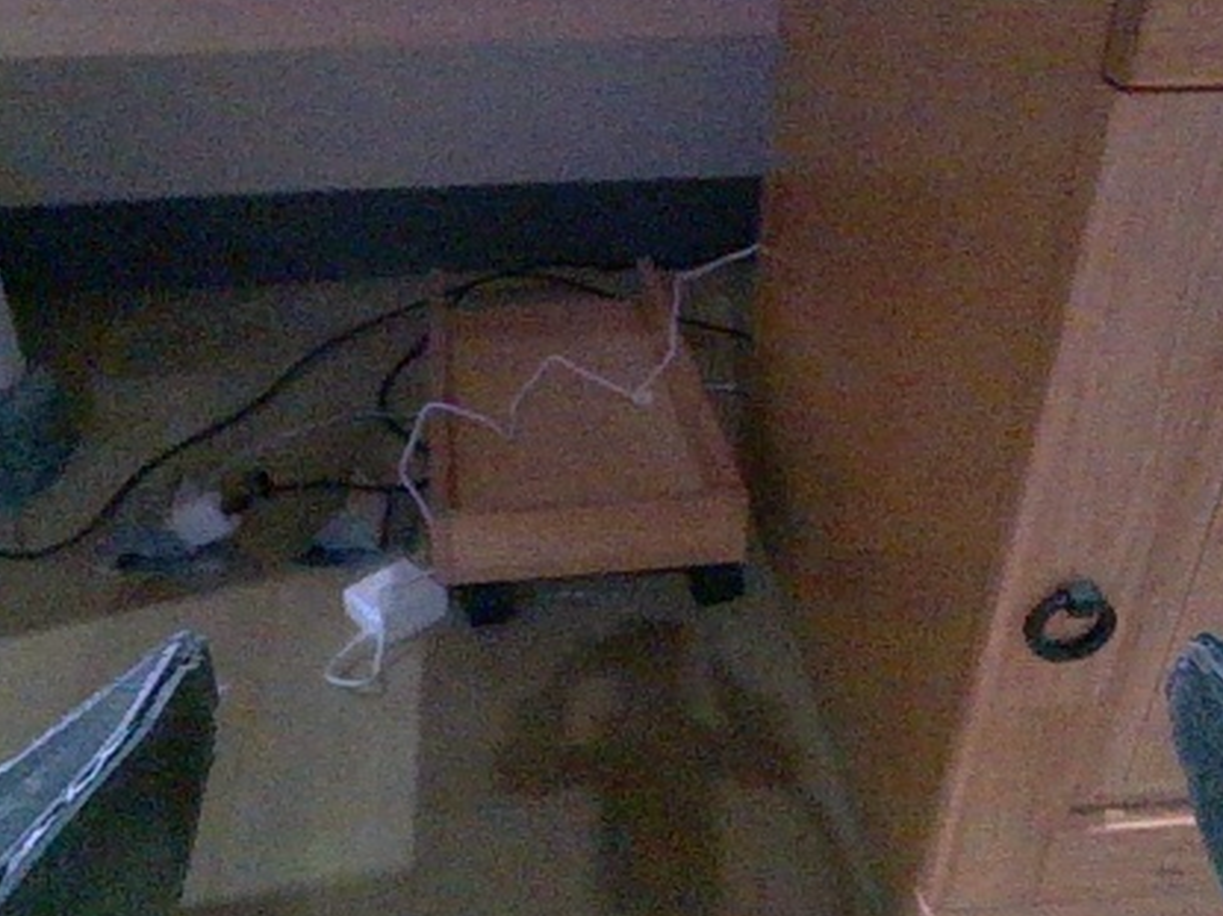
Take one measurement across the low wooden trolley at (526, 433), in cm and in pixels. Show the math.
Physical size ≈ 25.5 cm
Edge pixels: (421, 446), (716, 410)
Size in pixels = √((716 - 421)² + (446 - 410)²) = 297 px
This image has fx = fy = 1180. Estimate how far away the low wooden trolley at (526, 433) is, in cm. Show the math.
Distance = focal length · physical size / size in pixels = 1180 · 25.5 / 297 = 101.3 cm
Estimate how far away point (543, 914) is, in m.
0.70
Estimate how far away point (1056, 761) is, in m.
0.57
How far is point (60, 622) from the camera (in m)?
0.94
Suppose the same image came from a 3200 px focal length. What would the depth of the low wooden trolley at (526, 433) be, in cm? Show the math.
Distance = focal length · physical size / size in pixels = 3200 · 25.5 / 297 = 274.7 cm
